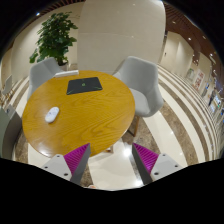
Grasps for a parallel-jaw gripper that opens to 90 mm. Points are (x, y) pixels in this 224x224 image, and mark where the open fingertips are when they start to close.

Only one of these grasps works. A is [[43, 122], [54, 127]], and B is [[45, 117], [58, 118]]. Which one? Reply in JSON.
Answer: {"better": "B", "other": "slips"}

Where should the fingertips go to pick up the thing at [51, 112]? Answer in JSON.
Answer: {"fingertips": [[44, 120], [55, 122]]}

